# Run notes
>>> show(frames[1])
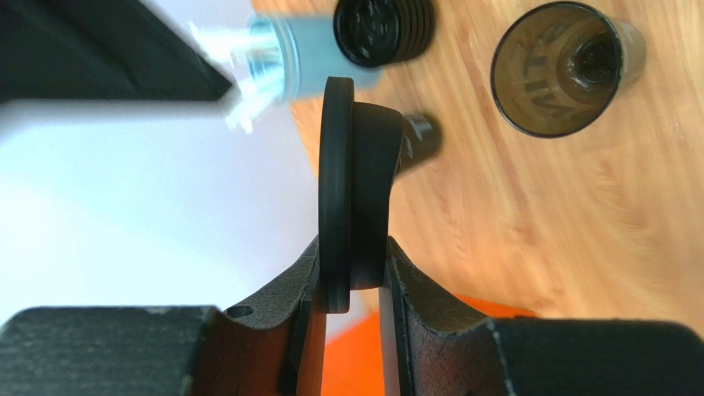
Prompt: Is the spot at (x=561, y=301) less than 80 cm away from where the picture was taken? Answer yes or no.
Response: Yes.

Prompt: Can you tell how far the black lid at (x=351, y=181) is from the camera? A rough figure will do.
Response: 11 cm.

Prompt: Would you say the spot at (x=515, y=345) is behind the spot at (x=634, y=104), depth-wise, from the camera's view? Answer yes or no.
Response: No.

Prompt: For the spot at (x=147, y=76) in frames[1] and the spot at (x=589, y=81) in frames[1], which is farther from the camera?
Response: The spot at (x=589, y=81) in frames[1].

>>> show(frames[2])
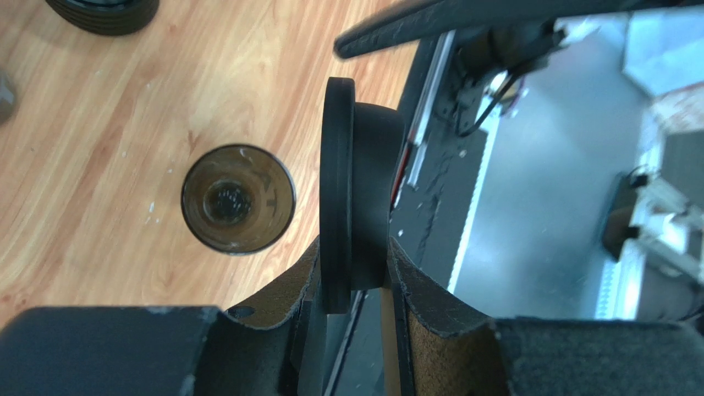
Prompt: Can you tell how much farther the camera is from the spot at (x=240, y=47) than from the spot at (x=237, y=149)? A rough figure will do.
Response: 9 cm.

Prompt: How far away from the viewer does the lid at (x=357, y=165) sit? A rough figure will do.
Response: 11 cm.

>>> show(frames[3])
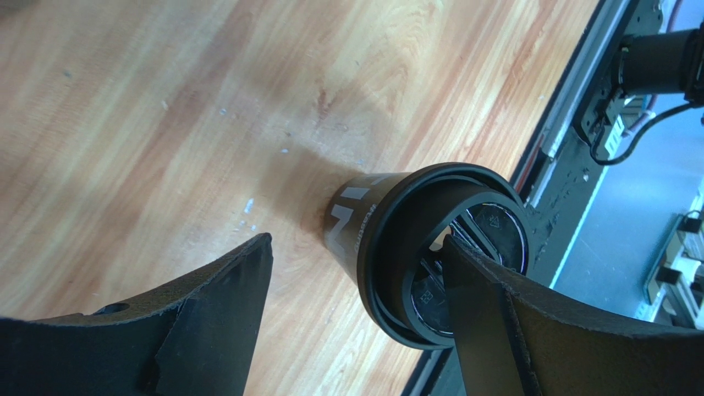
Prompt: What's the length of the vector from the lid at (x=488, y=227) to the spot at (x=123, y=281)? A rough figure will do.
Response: 18 cm.

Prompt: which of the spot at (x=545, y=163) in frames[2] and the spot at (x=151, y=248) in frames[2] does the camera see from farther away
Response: The spot at (x=545, y=163) in frames[2].

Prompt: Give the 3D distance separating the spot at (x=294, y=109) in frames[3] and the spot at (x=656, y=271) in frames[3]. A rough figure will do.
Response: 74 cm.

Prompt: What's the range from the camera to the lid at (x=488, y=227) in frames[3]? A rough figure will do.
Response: 16 cm.

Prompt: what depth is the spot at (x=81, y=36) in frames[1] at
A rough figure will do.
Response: 11 cm.

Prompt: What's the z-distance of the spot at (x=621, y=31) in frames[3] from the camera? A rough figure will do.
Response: 39 cm.

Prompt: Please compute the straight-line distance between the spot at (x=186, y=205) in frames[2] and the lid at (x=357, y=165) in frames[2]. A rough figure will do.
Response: 20 cm.

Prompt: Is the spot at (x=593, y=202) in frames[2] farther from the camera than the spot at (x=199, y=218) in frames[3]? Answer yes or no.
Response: Yes.

